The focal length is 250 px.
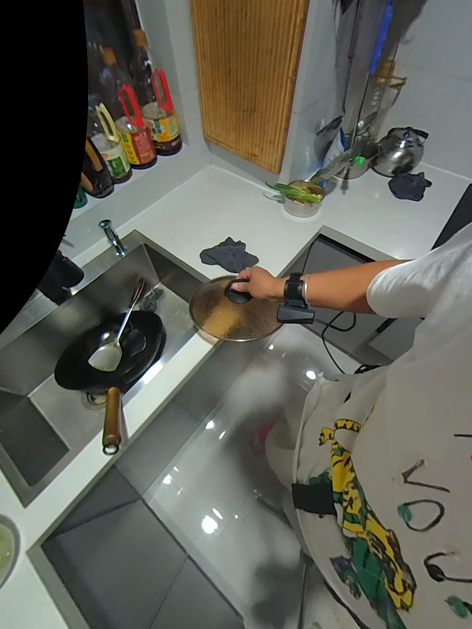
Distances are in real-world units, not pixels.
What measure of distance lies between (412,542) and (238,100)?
976 mm

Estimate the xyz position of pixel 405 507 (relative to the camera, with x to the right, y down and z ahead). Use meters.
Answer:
(0.112, 0.128, 0.165)

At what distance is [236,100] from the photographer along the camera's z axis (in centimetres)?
74.5

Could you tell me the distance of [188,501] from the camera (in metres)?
1.168

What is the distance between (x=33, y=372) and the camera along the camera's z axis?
784 mm

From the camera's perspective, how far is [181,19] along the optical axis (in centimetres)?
65.1

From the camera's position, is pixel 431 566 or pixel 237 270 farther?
pixel 237 270

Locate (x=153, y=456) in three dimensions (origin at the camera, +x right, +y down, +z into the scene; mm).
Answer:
(-402, 690, 1215)

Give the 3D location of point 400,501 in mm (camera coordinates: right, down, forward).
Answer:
(111, 126, 168)

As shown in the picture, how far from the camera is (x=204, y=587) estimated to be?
3.031 feet

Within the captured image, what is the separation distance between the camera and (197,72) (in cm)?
75.6

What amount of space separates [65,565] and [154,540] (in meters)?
0.484

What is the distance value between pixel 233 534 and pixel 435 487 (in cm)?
129.8

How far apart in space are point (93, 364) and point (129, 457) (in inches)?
23.59

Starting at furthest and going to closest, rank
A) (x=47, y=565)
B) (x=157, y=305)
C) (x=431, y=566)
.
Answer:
(x=157, y=305), (x=47, y=565), (x=431, y=566)

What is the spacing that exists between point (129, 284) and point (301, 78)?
85.4cm

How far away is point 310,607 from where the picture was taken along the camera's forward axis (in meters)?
0.803

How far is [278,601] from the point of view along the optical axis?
0.994 m

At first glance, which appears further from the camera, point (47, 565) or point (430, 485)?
point (47, 565)

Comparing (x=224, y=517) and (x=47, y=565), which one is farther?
(x=224, y=517)

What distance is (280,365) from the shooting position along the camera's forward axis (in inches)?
57.95

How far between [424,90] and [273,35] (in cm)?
76.0

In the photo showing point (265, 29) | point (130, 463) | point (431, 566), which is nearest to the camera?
point (431, 566)
